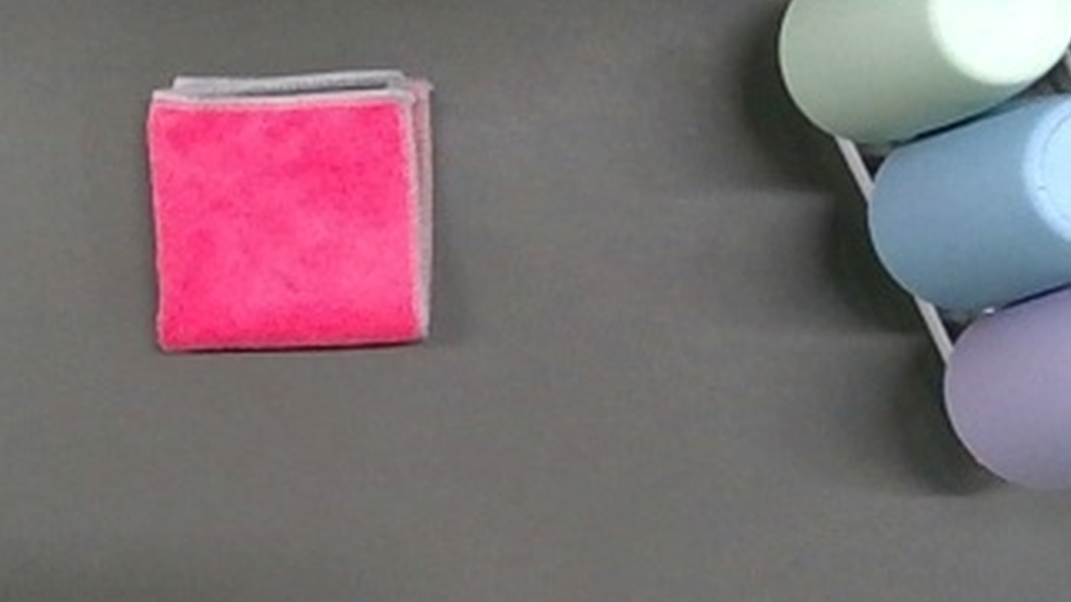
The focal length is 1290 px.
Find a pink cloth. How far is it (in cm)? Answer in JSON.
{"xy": [291, 184], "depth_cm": 57.3}
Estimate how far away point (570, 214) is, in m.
0.587
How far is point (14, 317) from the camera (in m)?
0.599
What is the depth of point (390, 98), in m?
0.573
